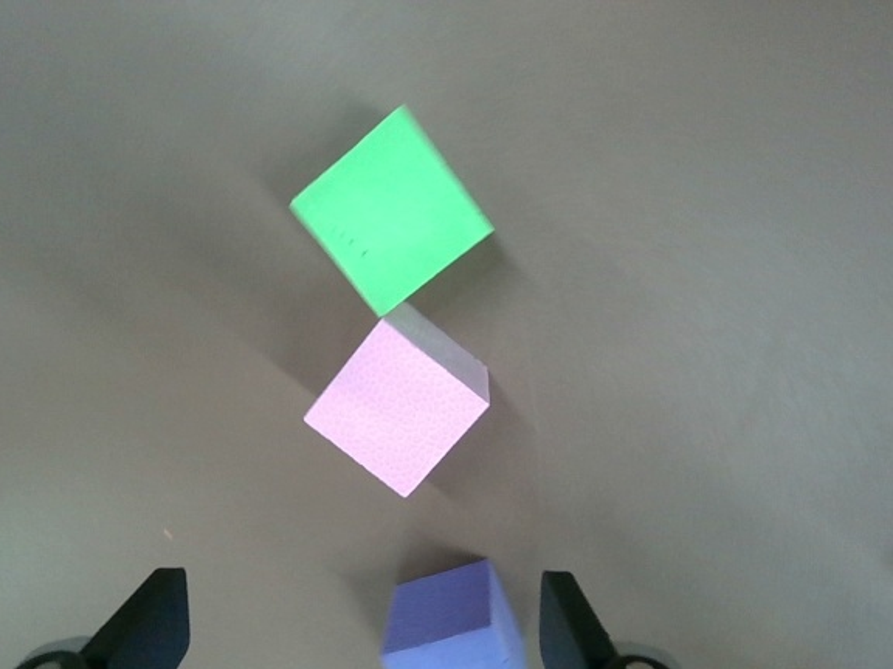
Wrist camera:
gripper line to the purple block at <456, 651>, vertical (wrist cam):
Down 84 millimeters.
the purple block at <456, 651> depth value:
295 millimeters.
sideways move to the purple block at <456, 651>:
Right 37 millimeters.
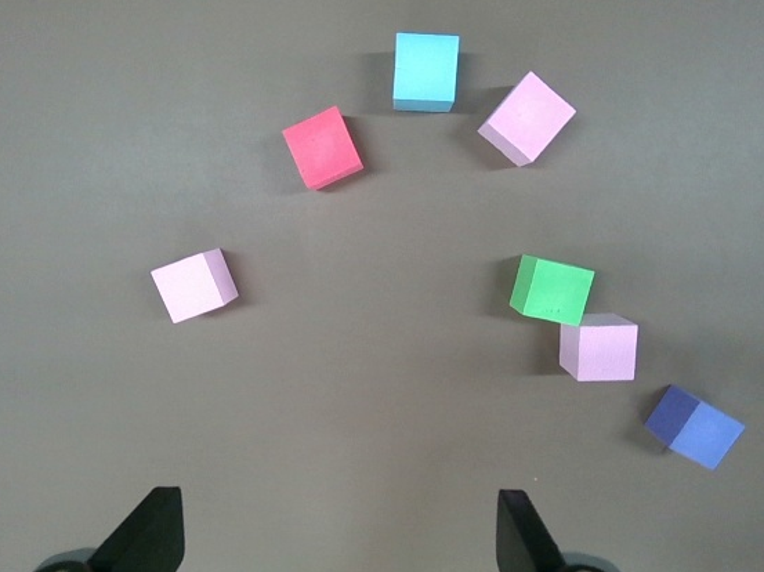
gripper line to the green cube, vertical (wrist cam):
Up 57 millimeters.
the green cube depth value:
553 millimeters.
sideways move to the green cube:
Right 196 millimeters.
